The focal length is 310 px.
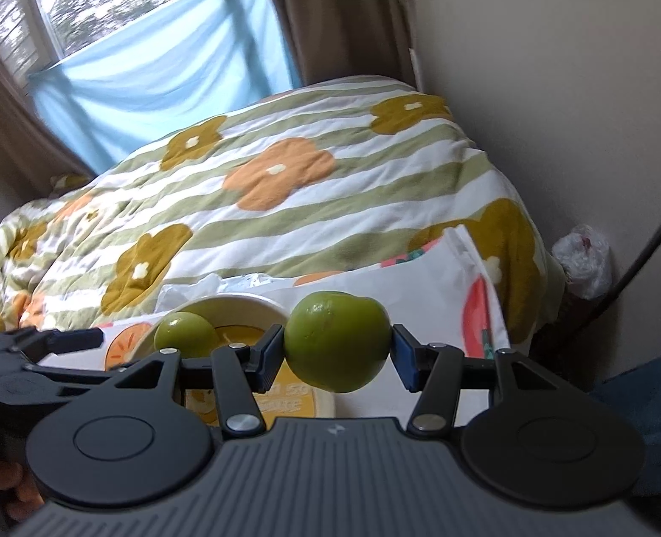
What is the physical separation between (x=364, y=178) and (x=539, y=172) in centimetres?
46.2

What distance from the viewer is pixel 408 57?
1057mm

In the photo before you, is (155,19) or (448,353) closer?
(448,353)

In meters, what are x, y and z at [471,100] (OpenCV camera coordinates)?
(0.447, -0.528, 0.825)

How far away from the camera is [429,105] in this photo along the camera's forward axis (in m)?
0.776

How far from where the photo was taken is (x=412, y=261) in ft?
0.945

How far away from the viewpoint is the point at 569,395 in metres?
0.056

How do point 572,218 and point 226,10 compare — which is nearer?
point 572,218

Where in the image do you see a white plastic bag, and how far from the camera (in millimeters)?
[586,258], 508 millimeters

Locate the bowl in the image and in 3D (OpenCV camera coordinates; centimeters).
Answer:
(242, 302), at (-7.5, 2.9, 26.2)

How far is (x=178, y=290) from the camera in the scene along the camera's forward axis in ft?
1.545

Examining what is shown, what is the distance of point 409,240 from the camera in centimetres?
52.7

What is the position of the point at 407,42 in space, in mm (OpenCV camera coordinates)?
(308, -906, 1006)

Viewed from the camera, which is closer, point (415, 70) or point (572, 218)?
point (572, 218)

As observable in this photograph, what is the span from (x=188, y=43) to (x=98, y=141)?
70.4 cm

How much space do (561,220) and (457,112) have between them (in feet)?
1.826

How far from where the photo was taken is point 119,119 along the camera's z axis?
3.895 feet

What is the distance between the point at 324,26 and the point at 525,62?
821mm

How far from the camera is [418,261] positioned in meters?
0.284
